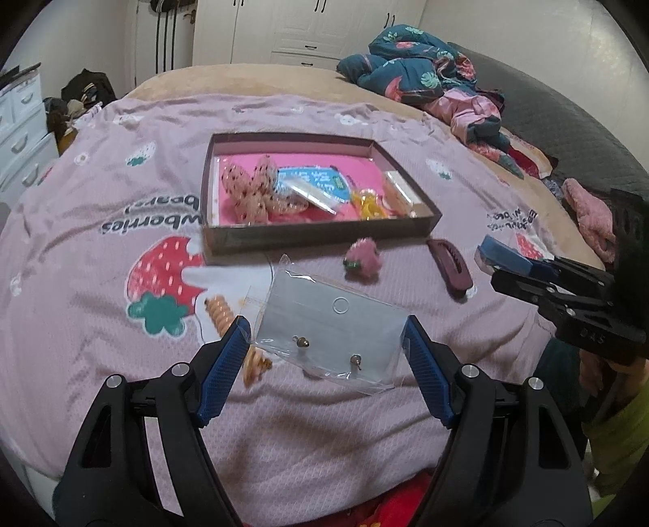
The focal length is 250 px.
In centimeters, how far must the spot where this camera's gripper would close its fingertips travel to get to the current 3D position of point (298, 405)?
8.4

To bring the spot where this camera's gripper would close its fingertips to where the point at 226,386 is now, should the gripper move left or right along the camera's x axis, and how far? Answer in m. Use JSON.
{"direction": "left", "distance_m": 0.037}

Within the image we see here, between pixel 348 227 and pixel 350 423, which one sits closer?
pixel 350 423

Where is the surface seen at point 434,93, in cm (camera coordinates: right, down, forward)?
(52.4, -78.6, 90.9)

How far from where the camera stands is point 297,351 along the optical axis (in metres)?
0.102

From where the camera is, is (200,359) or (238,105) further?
(238,105)

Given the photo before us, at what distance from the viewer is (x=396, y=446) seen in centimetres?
15.6

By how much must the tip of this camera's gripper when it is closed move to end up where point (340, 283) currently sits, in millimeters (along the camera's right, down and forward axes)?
(16, -10, 116)

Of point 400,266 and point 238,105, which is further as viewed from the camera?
point 238,105

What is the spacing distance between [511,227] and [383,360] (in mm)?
508

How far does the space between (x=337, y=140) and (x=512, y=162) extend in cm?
87.0

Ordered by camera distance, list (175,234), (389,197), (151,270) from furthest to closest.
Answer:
(389,197) > (175,234) > (151,270)

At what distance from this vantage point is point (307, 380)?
0.178m

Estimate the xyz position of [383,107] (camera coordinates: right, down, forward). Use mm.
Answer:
(233, -597, 839)

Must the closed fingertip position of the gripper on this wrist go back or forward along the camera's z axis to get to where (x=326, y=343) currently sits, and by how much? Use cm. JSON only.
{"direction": "back", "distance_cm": 2.7}

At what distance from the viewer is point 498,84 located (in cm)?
115.0

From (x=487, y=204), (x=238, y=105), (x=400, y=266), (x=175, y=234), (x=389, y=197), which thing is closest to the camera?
(x=175, y=234)

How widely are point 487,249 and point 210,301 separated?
8.77 inches

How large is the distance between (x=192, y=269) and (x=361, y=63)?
1.421 metres

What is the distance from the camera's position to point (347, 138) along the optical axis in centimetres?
42.6

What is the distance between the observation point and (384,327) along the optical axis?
0.107 metres

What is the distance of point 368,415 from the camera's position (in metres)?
0.168

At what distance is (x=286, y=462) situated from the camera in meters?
0.133

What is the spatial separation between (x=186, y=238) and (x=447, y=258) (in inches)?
12.30

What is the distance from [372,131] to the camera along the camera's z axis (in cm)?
53.6

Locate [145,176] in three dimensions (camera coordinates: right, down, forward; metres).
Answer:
(-0.259, -0.119, 0.279)

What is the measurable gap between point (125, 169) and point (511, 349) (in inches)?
23.71
